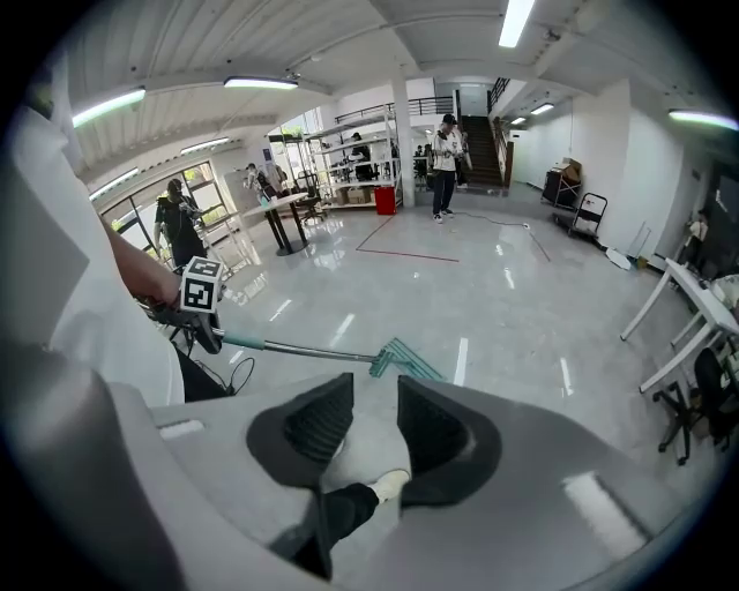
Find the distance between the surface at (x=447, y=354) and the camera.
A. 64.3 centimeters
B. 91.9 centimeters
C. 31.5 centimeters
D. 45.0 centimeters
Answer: B
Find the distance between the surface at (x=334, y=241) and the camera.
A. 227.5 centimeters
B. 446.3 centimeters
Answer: A
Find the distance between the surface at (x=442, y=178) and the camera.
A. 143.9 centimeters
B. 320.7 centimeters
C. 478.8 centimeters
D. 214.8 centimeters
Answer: D
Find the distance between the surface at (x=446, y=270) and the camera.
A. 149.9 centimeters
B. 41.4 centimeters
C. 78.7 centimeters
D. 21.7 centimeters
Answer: A
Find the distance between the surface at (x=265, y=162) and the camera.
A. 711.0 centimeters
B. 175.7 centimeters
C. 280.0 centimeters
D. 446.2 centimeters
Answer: D
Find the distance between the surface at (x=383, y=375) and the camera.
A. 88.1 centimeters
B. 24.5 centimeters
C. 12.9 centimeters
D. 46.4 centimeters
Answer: A
